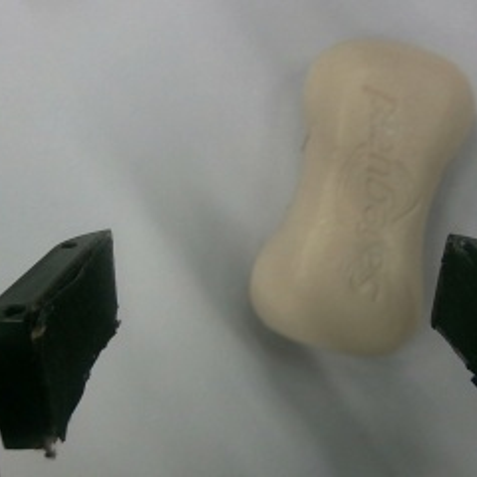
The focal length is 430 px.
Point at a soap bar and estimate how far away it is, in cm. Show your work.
Location: (364, 199)
Edge pixels: (322, 349), (403, 43)
Size in the image = √((403 - 322)² + (349 - 43)²) = 317 px
Real size ≈ 9.2 cm
Distance = focal length × real size / size in the image = 430 × 9.2 / 317 = 12.5 cm
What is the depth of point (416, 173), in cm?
11.9
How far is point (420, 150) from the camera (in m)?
0.12
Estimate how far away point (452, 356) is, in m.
0.15
